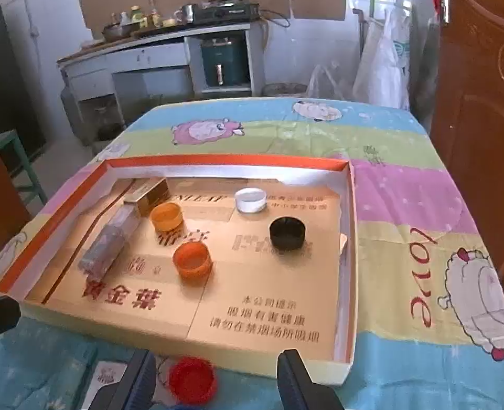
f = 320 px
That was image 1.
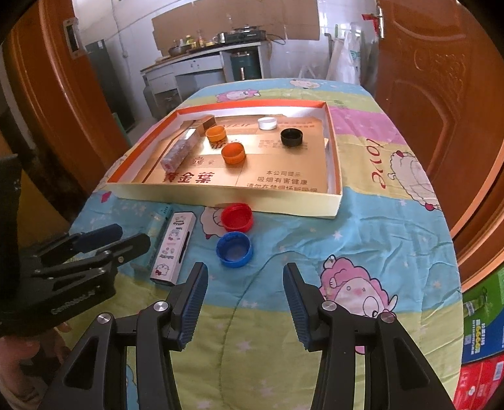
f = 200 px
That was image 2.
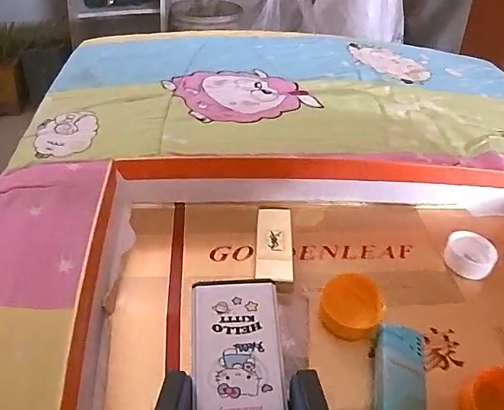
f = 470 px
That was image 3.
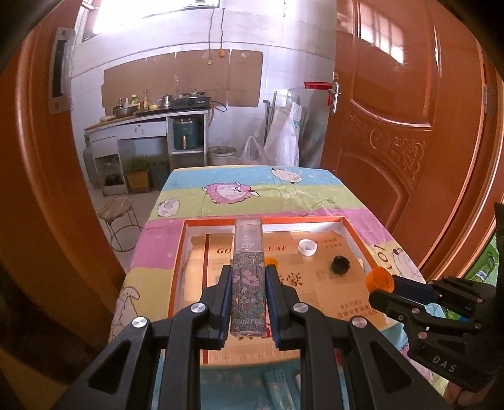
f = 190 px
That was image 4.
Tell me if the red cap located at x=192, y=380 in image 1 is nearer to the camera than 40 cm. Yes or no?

Yes.

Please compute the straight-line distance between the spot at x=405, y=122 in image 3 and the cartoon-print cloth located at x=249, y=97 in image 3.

A string stretched from the spot at x=405, y=122 in image 3 to the cartoon-print cloth located at x=249, y=97 in image 3 would measure 13.6 cm.

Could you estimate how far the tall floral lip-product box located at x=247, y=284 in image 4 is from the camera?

The depth of the tall floral lip-product box located at x=247, y=284 in image 4 is 11.0 cm.

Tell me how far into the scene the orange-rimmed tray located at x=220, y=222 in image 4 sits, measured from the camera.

The orange-rimmed tray located at x=220, y=222 in image 4 appears at a camera distance of 32.6 cm.

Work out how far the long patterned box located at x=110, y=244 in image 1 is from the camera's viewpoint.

Relative to the camera, the long patterned box located at x=110, y=244 in image 1 sits at a depth of 27.2 cm.

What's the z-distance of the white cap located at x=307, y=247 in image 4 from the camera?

Seen from the camera, the white cap located at x=307, y=247 in image 4 lies at a depth of 30.4 cm.

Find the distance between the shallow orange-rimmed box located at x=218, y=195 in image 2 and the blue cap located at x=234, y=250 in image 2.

Straight-line distance, the shallow orange-rimmed box located at x=218, y=195 in image 2 to the blue cap located at x=234, y=250 in image 2: 5.7 cm.

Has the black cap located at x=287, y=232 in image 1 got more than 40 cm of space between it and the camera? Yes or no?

No.

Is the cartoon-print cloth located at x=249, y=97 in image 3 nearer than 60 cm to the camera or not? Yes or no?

Yes.

